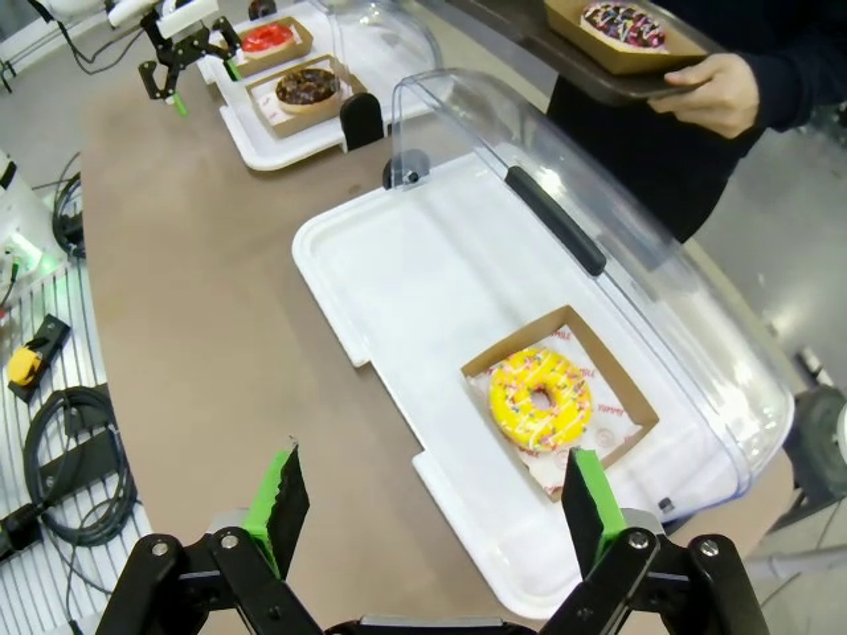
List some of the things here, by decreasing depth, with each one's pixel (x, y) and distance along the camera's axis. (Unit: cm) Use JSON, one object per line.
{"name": "red frosted donut", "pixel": [271, 37], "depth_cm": 68.3}
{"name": "brown cardboard box", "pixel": [246, 68], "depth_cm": 65.8}
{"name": "brown cardboard box", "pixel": [261, 93], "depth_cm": 63.8}
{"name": "chocolate frosted donut", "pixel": [303, 86], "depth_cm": 61.4}
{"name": "yellow and black switch", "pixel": [27, 367], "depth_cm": 56.0}
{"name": "white plastic tray", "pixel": [375, 54], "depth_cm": 52.9}
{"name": "clear plastic lid", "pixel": [380, 40], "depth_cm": 51.2}
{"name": "white plastic tray", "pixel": [414, 283], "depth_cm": 49.1}
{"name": "brown cardboard box", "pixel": [641, 413], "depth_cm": 41.1}
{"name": "yellow frosted donut", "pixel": [528, 371], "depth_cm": 41.1}
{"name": "clear plastic lid", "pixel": [679, 327], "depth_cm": 26.6}

